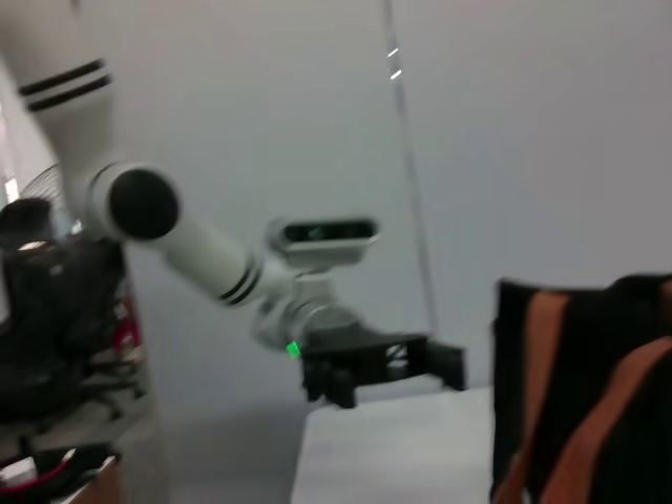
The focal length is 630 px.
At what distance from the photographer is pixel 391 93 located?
84.4 centimetres

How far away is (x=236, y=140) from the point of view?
0.855m

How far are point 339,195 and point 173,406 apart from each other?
395 mm

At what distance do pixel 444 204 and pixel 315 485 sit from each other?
0.396 meters

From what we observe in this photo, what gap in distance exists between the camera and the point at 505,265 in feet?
2.866

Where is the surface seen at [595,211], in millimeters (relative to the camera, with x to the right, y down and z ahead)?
(340, -57, 862)

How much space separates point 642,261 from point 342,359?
559 mm

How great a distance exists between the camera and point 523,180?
0.857 meters

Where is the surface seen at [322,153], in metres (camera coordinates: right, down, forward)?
(-0.027, -0.135, 0.855)

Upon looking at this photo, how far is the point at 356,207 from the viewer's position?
2.835 ft

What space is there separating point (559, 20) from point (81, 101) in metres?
0.635

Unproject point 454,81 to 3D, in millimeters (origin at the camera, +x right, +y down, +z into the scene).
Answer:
(146, -227, 841)

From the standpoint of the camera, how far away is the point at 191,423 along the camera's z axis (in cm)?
93.8

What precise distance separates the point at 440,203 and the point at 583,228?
0.642ft

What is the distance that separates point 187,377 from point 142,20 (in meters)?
0.494

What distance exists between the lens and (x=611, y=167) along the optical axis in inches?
33.61

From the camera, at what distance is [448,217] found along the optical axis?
2.838 feet

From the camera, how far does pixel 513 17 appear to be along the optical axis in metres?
0.832
